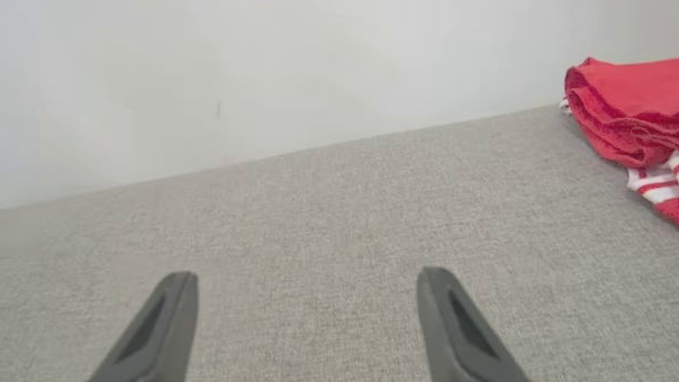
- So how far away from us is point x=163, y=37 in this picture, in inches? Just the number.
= 21
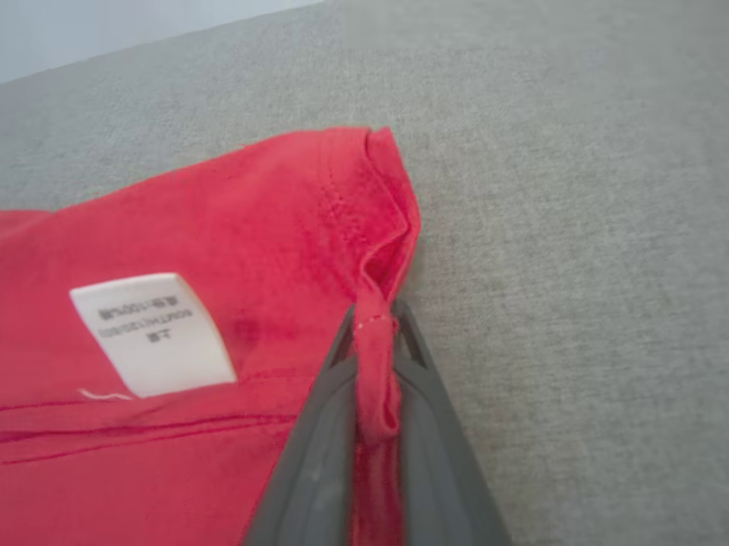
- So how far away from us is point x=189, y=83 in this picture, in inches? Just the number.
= 9
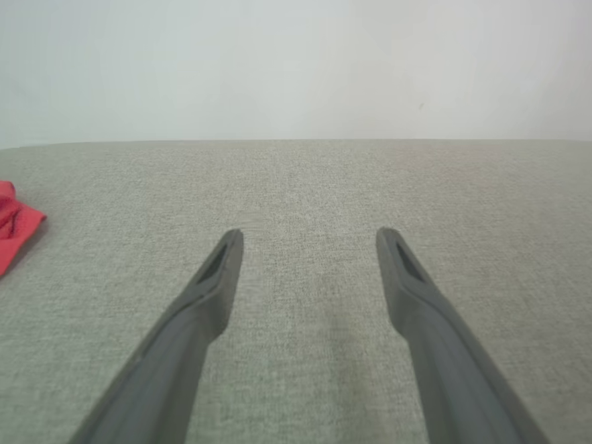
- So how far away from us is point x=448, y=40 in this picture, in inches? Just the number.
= 18
